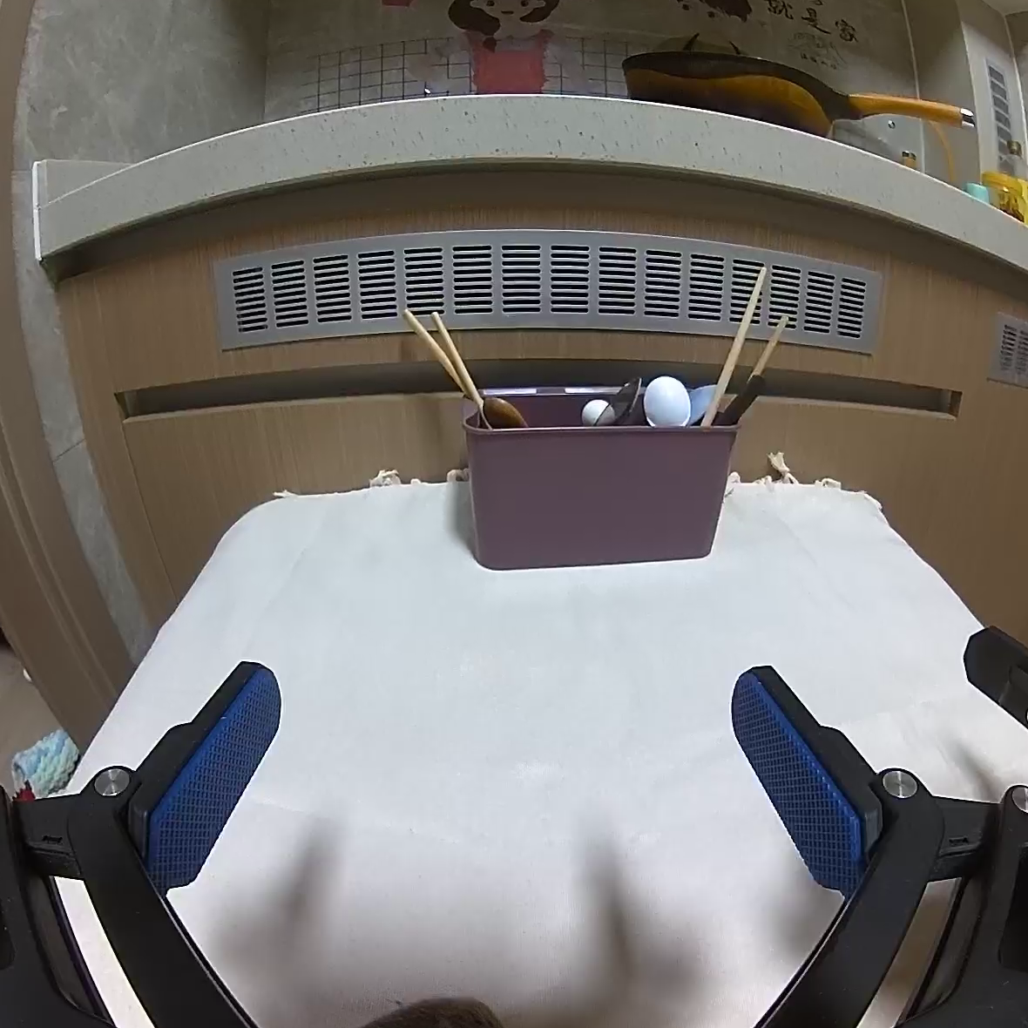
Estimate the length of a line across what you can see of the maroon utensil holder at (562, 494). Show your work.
Actual size ≈ 17.7 cm
Edges: (470, 485), (728, 469)
Size in pixels = √((728 - 470)² + (485 - 469)²) = 258 px
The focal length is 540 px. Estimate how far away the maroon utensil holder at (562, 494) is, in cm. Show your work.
Distance from the camera = focal length × actual size / size in pixels = 540 × 17.7 / 258 = 37.0 cm
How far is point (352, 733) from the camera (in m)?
0.246
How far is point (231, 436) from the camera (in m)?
0.448
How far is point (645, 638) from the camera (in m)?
0.310
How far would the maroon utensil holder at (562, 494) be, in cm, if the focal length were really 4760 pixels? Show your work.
Distance from the camera = focal length × actual size / size in pixels = 4760 × 17.7 / 258 = 326.6 cm
